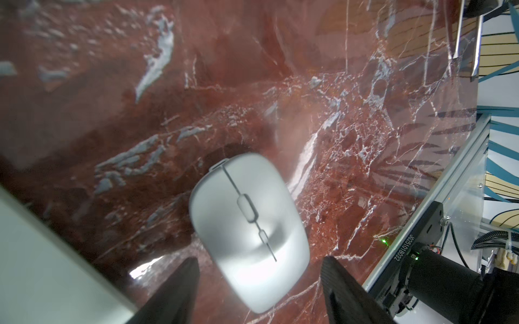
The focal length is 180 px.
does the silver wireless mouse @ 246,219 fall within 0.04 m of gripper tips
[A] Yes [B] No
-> A
